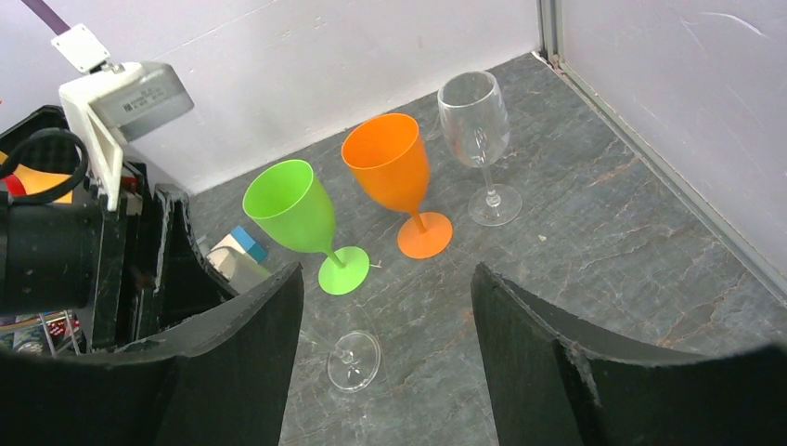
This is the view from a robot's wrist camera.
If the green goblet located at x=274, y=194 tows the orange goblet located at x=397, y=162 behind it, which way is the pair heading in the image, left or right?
left
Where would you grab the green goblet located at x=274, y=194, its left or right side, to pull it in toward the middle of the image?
right
